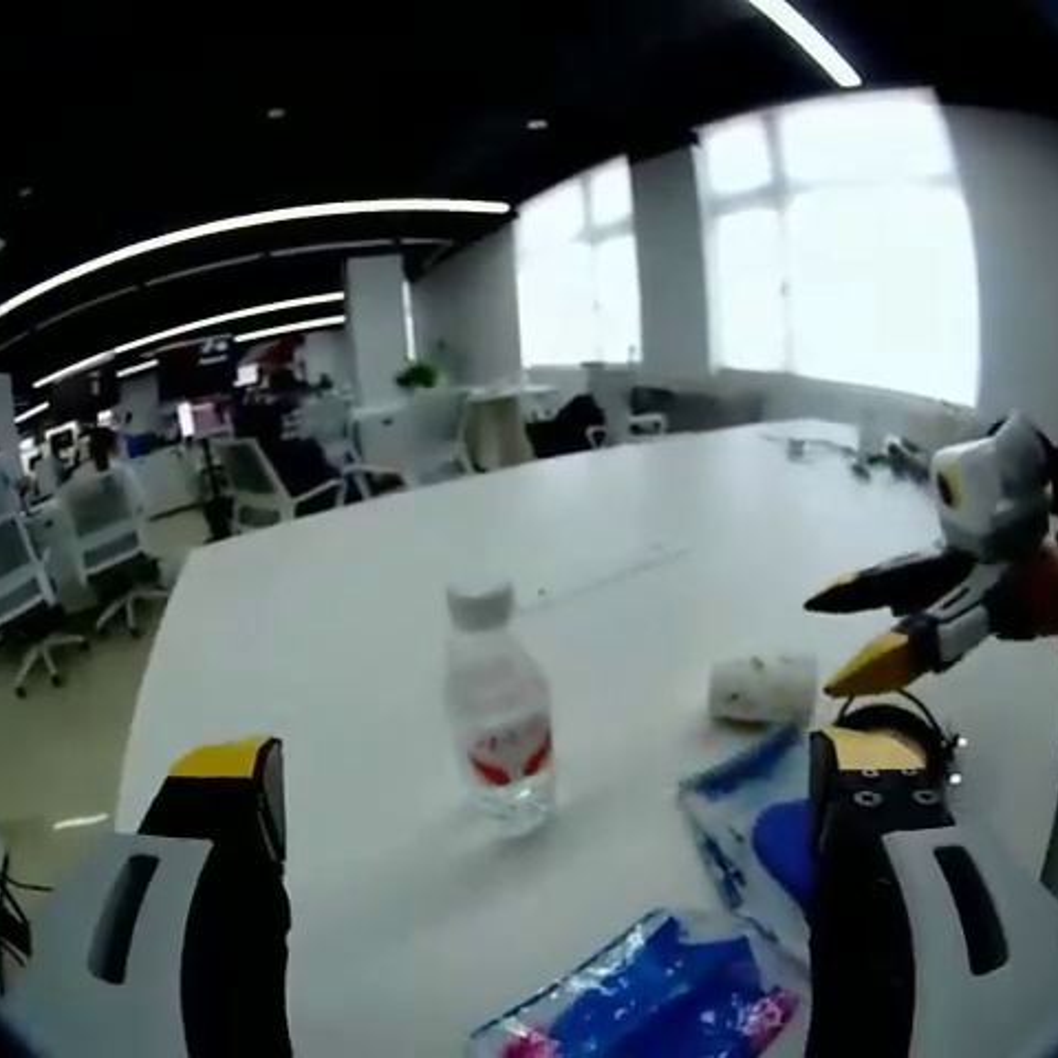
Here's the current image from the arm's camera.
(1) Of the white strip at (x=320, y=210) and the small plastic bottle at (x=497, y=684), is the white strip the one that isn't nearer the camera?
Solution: yes
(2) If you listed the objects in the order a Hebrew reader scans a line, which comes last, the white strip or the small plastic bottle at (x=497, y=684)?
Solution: the white strip
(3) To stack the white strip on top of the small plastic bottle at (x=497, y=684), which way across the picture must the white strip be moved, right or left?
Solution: right
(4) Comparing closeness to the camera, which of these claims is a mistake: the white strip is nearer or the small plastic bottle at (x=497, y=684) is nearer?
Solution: the white strip is nearer
